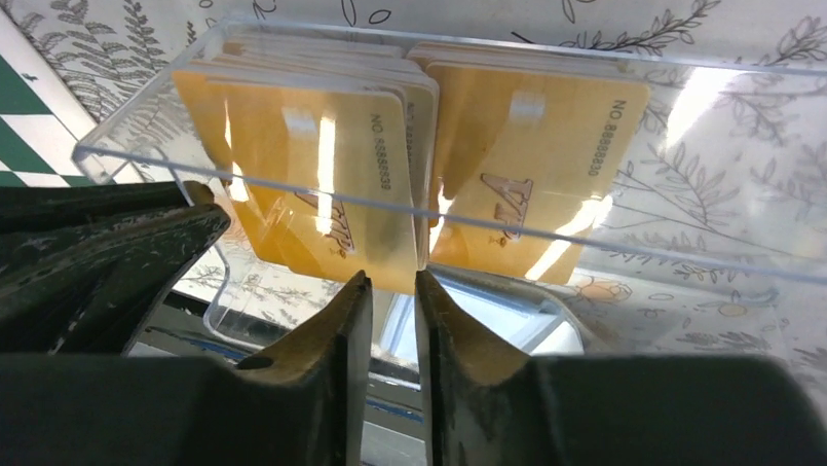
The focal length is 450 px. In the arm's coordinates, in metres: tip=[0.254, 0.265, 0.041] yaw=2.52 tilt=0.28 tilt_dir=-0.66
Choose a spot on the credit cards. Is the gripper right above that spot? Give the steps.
Credit cards: at (315, 168)
Going straight down, the gripper lands at: (399, 260)
Error right in the picture ≈ -0.023 m
Error up in the picture ≈ 0.040 m
Picture right, in the arm's axes = (cos(yaw), sin(yaw)) = (cos(2.52), sin(2.52)) = (-0.813, 0.582)
Picture up, in the arm's axes = (-sin(yaw), cos(yaw)) = (-0.582, -0.813)
Move = error right × picture right + error up × picture up = -0.023 × (-0.813, 0.582) + 0.040 × (-0.582, -0.813) = (-0.005, -0.046) m
Target = tip + move = (0.254, 0.265) + (-0.005, -0.046) = (0.249, 0.219) m
Distance to move = √((-0.005)² + (-0.046)²) = 0.046 m
Lined up (within 0.02 m)? 0.046 ≥ 0.02, so no
